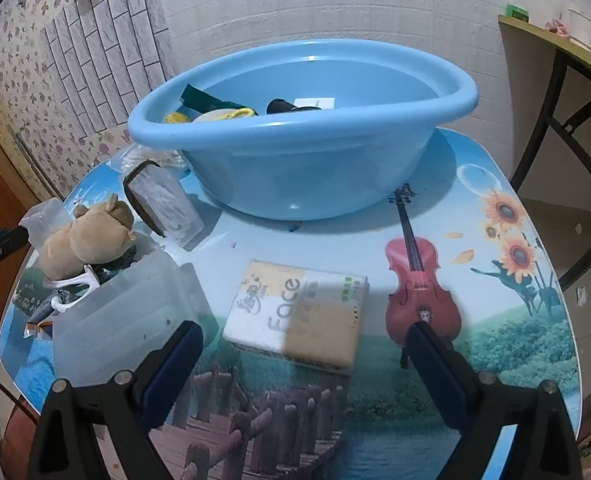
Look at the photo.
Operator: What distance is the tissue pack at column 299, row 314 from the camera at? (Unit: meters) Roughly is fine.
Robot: 0.12 meters
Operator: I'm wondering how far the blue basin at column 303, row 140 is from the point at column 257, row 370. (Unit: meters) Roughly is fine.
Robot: 0.11 meters
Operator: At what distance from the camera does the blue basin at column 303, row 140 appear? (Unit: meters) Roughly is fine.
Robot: 0.09 meters
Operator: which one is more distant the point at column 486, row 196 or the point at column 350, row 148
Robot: the point at column 486, row 196
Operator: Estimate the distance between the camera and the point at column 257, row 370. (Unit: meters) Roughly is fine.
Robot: 0.12 meters
